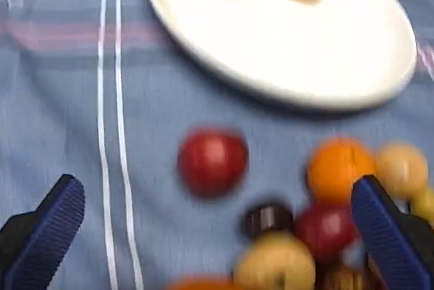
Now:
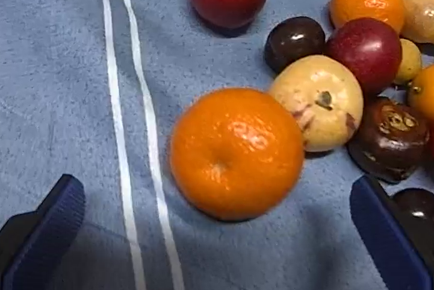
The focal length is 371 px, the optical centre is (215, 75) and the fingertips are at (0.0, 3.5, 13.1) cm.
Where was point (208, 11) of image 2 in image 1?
[191, 191]
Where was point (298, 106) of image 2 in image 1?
[258, 281]
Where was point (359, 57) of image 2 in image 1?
[317, 238]
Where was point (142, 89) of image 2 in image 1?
[134, 257]
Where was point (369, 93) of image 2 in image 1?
[324, 264]
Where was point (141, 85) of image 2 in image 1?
[133, 253]
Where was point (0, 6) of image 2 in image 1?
[12, 164]
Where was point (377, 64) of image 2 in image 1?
[334, 240]
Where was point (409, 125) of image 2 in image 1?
out of view
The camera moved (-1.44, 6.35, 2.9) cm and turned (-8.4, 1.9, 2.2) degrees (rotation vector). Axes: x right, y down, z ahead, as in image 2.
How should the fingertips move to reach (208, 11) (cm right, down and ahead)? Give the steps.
In image 1: (191, 191)
Lens distortion: small
Without the rotation = (191, 191) rotated by (8.4, -1.9, -2.2) degrees = (183, 135)
Parallax in y = 135 − 11 = 124 px
Pixels from centre = 135 − 75 = 60 px
Depth = (focal length × move down − pixels from centre × move ahead) ÷ parallax = (371 × 6.35 − 60 × 2.9) ÷ 124 = (2355.85 − 174) ÷ 124 = 2181.85 ÷ 124 = 17.6 cm
Right of the camera = (x − centre x) × depth ÷ focal length = (208 − 215) × 17.6 ÷ 371 = -0.3 cm
Down from the camera = (y − centre y) × depth ÷ focal length = (11 − 75) × 17.6 ÷ 371 = -3.0 cm
Offset = (right, down, depth) − fingertips = (-0.3, -3.0, 17.6) − (0.0, 3.5, 13.1) = (-0.3, -6.5, 4.5) cm
Is that point where the fingertips would close? no
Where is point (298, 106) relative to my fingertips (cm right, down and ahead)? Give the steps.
In image 1: (258, 281)
Lens distortion: too large to triangulate
Depth ≈ 13.9 cm
Right of the camera = (x − centre x) × depth ÷ focal length = (298 − 215) × 13.9 ÷ 371 = 3.1 cm
Down from the camera = (y − centre y) × depth ÷ focal length = (106 − 75) × 13.9 ÷ 371 = 1.2 cm
Offset = (right, down, depth) − fingertips = (3.1, 1.2, 13.9) − (0.0, 3.5, 13.1) = (3.1, -2.3, 0.8) cm
Is that point where the fingertips would close? no
